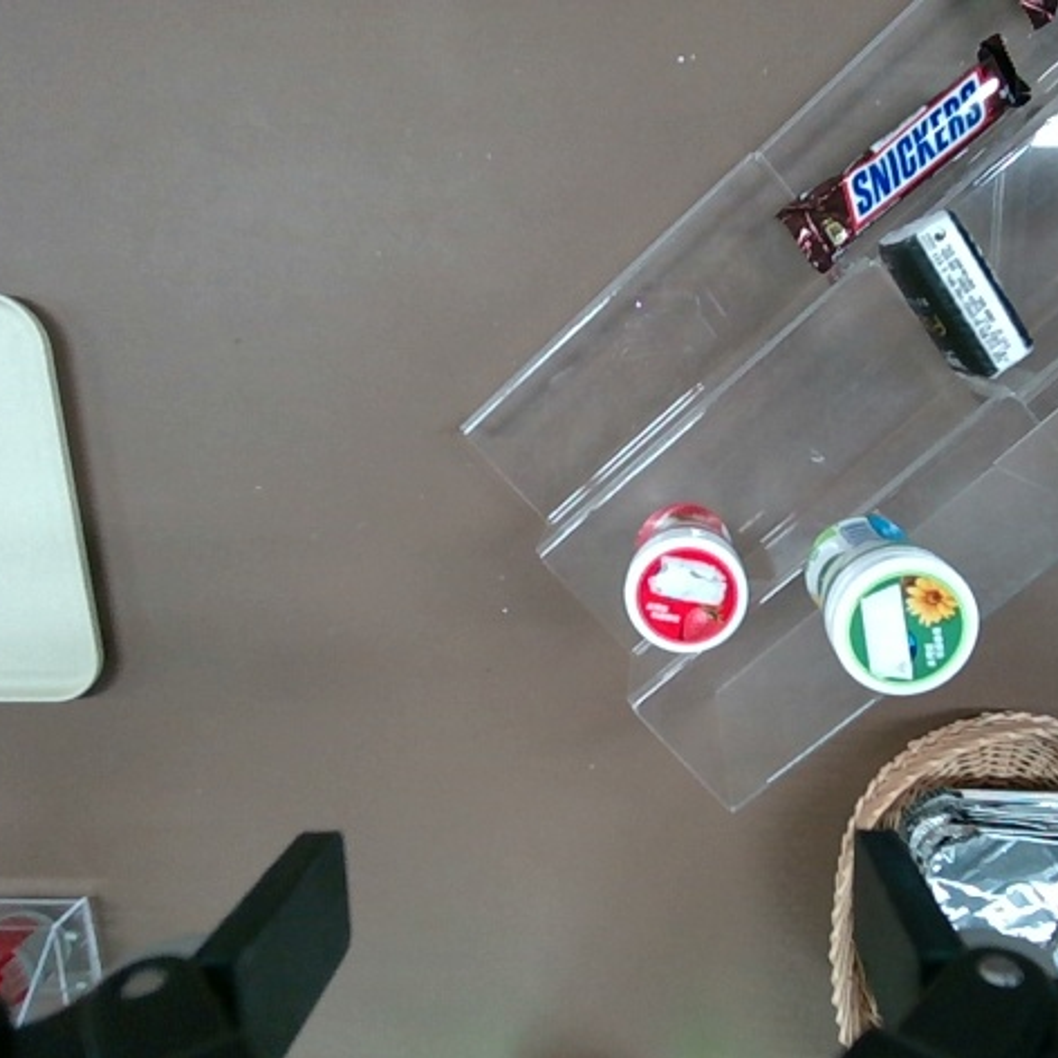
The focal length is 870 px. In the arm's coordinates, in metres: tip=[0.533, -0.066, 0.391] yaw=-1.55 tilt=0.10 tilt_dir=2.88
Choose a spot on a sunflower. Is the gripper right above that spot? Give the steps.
Sunflower: pixel (929, 599)
Spot straight below the gripper: (652, 543)
Gap right in the picture ≈ 0.105 m
Gap up in the picture ≈ -0.007 m
Picture right, in the arm's axes = (cos(yaw), sin(yaw)) = (cos(-1.55), sin(-1.55)) = (0.021, -1.000)
Picture up, in the arm's axes = (-sin(yaw), cos(yaw)) = (1.000, 0.021)
Move = gap right × picture right + gap up × picture up = 0.105 × (0.021, -1.000) + (-0.007) × (1.000, 0.021) = (-0.005, -0.105) m
Goal = tip + move = (0.533, -0.066) + (-0.005, -0.105) = (0.528, -0.171) m
Length of the move = √((-0.005)² + (-0.105)²) = 0.105 m
Lined up (within 0.02 m)? 0.105 ≥ 0.02, so no
